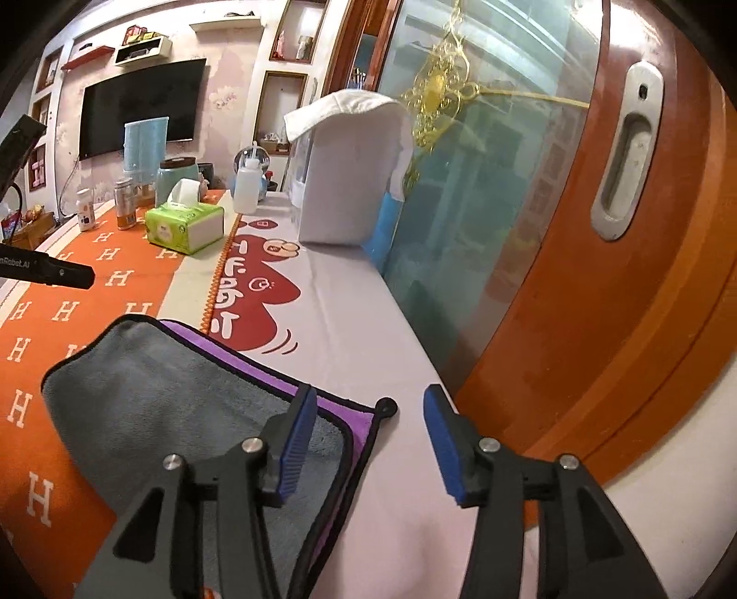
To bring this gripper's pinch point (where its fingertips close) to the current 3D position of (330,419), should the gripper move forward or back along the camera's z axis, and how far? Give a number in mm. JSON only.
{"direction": "forward", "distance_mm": 96}

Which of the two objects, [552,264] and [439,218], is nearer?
[552,264]

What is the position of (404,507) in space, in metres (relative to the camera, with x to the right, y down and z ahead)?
(0.027, 0.151, 0.185)

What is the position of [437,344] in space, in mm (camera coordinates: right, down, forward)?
(104, 42, 422)

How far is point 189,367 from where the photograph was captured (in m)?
0.228

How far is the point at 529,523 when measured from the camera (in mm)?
172

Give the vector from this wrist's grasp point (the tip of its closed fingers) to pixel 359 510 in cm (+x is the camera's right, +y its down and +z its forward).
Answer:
(-0.9, 11.0, 4.8)

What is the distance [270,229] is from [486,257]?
426mm

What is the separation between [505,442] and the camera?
229mm

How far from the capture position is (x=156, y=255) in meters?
0.374

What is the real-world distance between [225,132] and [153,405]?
6.657 feet

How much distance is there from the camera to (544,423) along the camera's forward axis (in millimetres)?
188

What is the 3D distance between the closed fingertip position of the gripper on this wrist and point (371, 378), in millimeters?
164

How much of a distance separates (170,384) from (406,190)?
0.435 metres

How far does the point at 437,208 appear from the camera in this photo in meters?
0.395

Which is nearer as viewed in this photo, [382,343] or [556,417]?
[556,417]

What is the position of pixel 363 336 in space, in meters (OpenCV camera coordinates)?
(-0.008, 0.023, 0.341)

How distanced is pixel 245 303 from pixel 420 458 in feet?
0.896

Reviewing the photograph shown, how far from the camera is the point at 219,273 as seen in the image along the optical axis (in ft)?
1.220

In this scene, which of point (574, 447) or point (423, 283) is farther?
point (423, 283)

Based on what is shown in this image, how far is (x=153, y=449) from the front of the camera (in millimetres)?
154

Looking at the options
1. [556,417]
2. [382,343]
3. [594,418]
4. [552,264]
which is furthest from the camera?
[382,343]

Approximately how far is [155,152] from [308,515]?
0.833m

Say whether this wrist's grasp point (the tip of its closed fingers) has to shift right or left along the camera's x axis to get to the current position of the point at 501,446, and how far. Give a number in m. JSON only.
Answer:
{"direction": "right", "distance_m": 0.040}

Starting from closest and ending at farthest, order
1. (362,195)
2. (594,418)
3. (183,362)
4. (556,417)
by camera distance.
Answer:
1. (594,418)
2. (556,417)
3. (183,362)
4. (362,195)

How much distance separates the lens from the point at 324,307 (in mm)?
371

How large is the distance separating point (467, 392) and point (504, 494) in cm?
27.2
